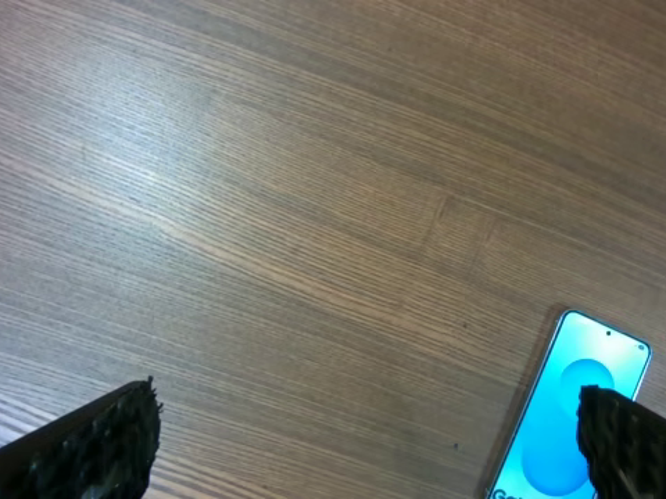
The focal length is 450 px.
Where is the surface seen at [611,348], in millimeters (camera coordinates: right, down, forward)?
(190, 68, 288)

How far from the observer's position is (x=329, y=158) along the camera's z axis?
29.9 centimetres

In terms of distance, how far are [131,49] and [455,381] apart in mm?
302

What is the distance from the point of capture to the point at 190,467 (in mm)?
288

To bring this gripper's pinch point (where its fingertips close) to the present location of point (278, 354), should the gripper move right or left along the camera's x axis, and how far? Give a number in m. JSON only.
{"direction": "left", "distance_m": 0.043}

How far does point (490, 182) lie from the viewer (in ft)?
0.986

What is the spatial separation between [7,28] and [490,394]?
38.7 centimetres

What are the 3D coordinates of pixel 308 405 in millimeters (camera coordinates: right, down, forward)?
(-15, 100, 291)

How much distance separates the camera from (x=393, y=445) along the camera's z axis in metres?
0.291

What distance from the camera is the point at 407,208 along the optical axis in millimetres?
299

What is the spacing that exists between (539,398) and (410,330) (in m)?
0.099

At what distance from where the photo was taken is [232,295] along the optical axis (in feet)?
0.962

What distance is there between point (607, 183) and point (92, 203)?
0.345 metres

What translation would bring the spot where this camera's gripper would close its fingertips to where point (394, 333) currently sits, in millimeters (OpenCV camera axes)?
(33, 21, 200)

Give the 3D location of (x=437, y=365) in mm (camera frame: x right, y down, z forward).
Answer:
(70, 77, 294)

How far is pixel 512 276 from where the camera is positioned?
0.977 ft

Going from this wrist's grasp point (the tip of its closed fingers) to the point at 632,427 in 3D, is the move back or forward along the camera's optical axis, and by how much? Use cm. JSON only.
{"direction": "back", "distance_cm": 1.9}

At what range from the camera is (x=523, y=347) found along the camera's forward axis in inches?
11.64

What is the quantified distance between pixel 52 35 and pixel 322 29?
0.557ft

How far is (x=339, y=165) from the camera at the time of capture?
29.9 centimetres

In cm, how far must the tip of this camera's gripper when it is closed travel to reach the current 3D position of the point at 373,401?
20.9

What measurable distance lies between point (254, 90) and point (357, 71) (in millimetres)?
69
